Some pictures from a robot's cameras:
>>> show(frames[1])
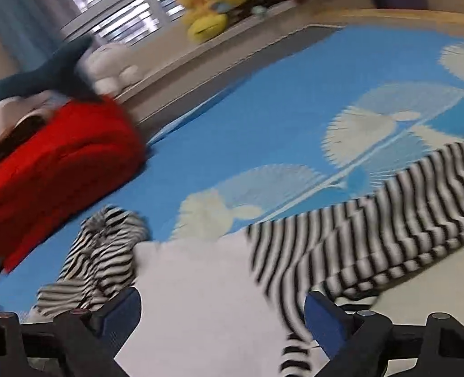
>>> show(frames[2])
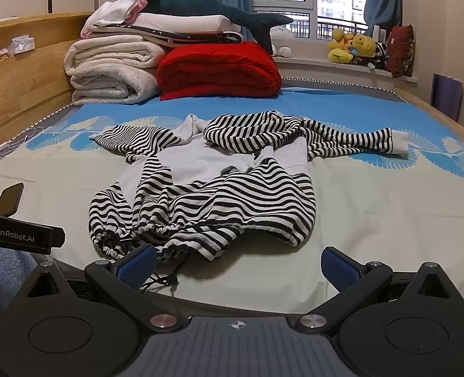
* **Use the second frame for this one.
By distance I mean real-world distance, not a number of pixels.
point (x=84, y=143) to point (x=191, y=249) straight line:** 27 in
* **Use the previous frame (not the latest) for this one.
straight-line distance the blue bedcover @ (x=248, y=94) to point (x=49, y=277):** 27 in
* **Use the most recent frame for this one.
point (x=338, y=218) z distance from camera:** 16 in
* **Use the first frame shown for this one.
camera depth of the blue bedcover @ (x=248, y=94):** 36 in
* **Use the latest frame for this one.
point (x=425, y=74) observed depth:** 45 in
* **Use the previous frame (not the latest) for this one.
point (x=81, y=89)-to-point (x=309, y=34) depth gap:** 9 in
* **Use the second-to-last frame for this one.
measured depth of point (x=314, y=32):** 45 in
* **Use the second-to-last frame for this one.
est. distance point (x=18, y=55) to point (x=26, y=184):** 48 in
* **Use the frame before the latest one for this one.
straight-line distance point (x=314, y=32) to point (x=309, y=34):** 1 in
